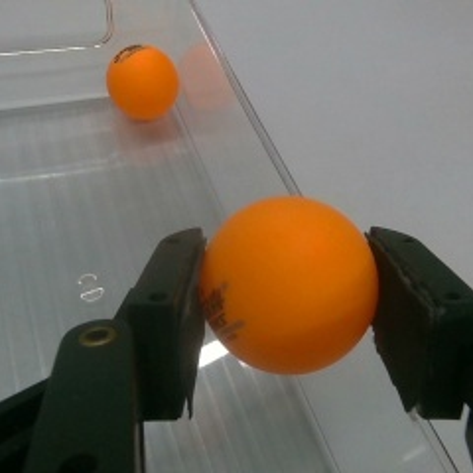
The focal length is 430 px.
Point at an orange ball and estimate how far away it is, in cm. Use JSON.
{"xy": [288, 272], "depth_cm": 7.0}
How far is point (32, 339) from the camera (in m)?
0.18
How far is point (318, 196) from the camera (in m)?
0.26
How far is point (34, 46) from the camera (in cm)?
27.4
